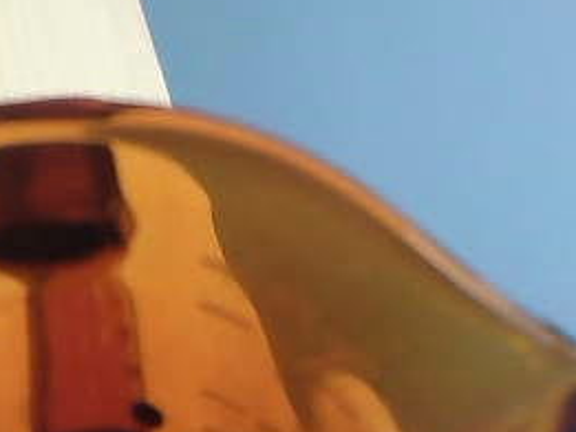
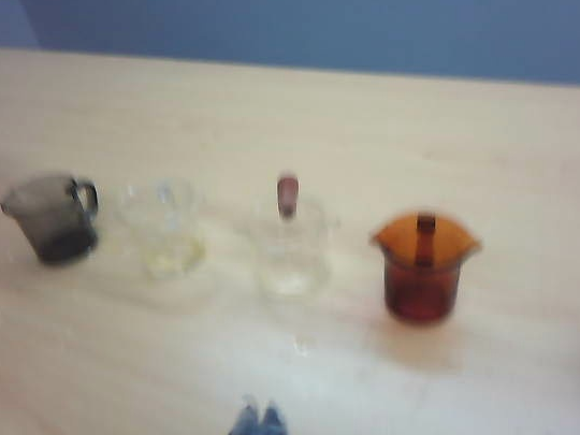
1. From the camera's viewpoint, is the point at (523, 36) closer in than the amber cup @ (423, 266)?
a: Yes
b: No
b
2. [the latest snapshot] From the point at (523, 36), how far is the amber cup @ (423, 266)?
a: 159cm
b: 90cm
b
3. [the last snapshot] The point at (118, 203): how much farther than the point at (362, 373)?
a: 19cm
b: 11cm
a
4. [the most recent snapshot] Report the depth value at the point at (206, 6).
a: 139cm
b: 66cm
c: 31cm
a
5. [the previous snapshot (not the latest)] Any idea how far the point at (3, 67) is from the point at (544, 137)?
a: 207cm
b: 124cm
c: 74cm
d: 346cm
b
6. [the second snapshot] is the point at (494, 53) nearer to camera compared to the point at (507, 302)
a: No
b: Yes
a
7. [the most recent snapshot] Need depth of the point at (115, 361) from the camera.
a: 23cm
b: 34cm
b
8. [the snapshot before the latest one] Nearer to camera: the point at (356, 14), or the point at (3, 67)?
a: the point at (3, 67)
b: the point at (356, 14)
a
